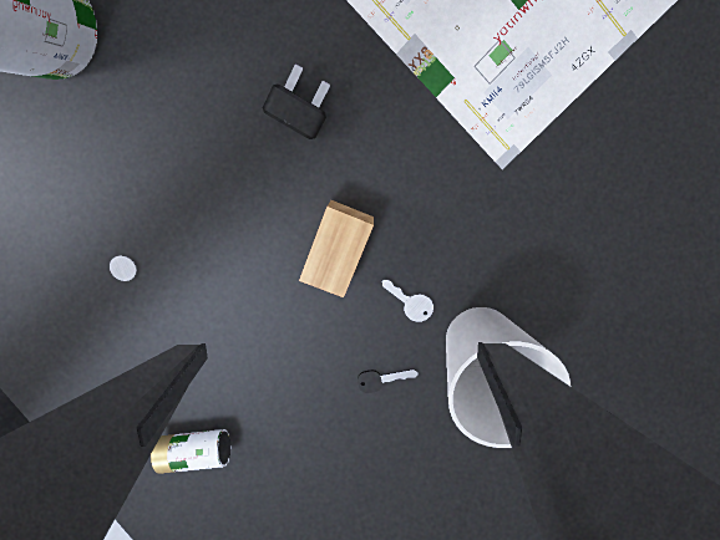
what is distance of the block at [336, 248] to the camera
(Unit: centimetres)
34.7 cm.
what is distance of the cup at [472, 383] to the camera
(Unit: centimetres)
38.3 cm.
what is distance of the coin at [122, 268] to the camera
(Unit: centimetres)
39.0 cm.
what is distance of the can at [33, 29] to the camera
(Unit: centimetres)
27.8 cm.
what is distance of the plug at [297, 107] to the camera
(Unit: centimetres)
33.3 cm.
what is distance of the battery at [191, 451] to the camera
(Unit: centimetres)
40.9 cm.
Let me know the depth of the key at [411, 302]. (Unit: centimetres)
39.1 cm.
Guess how far the spot at [338, 138] is from the lens. (Unit: centimetres)
35.8 cm.
